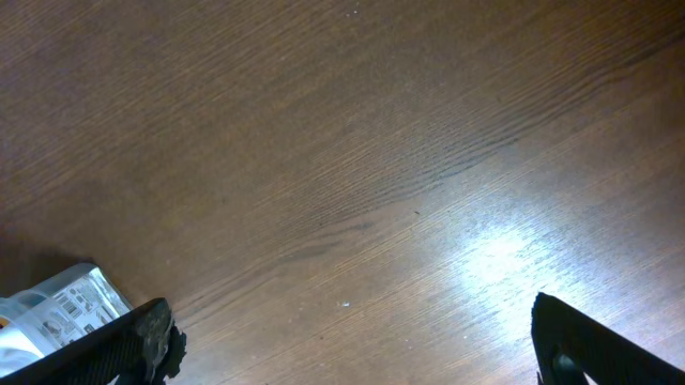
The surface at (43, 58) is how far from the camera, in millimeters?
~282 millimeters
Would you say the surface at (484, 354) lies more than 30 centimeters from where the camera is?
yep
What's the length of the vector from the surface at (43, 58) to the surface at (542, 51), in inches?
~16.7 inches
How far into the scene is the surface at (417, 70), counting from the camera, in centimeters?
~30.3 centimeters
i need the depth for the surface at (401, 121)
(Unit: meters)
~0.312 meters
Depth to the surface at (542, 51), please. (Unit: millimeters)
~307 millimeters
